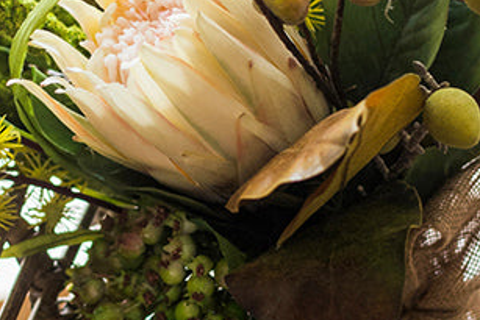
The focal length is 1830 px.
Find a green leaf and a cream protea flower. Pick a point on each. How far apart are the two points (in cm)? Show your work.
Green leaf: at (332, 277), depth ~ 82.9 cm
Cream protea flower: at (179, 78), depth ~ 83.0 cm
Offset in the image plane ~ 11.3 cm
Depth offset = 83.0 - 82.9 = 0.1 cm
Straight-line distance = sqrt(offset in the image plane**2 + depth offset**2) = sqrt(11.3**2 + 0.1**2) = 11.3 cm
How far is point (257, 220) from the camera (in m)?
0.915
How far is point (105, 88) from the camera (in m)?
0.833
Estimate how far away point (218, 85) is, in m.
0.833
